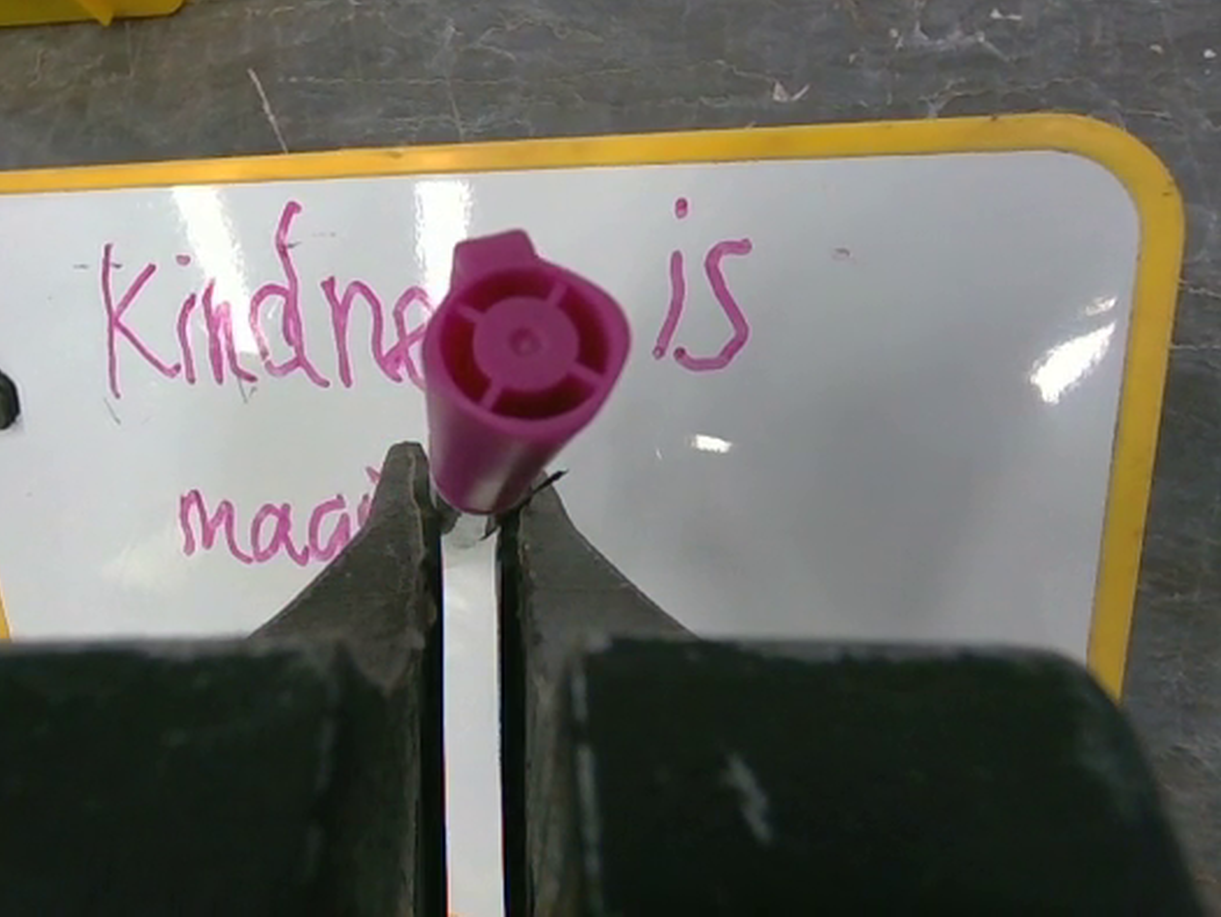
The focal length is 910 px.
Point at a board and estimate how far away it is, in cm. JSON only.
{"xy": [876, 428], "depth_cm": 16.4}
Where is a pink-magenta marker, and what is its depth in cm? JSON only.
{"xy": [525, 337], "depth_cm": 6.2}
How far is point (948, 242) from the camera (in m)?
0.15
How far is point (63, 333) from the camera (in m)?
0.24
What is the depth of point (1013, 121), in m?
0.15
